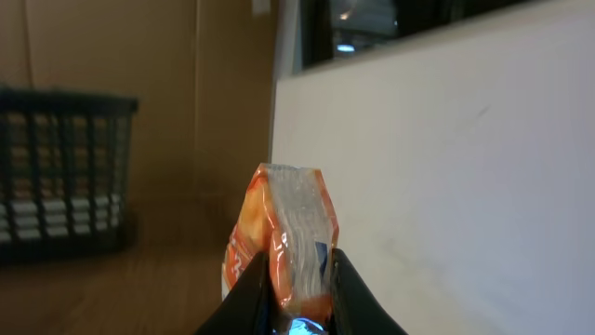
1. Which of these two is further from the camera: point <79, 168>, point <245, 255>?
point <79, 168>
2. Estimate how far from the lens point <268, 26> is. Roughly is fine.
33 inches
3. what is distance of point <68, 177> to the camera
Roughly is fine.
19 inches
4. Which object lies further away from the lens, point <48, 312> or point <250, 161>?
point <250, 161>
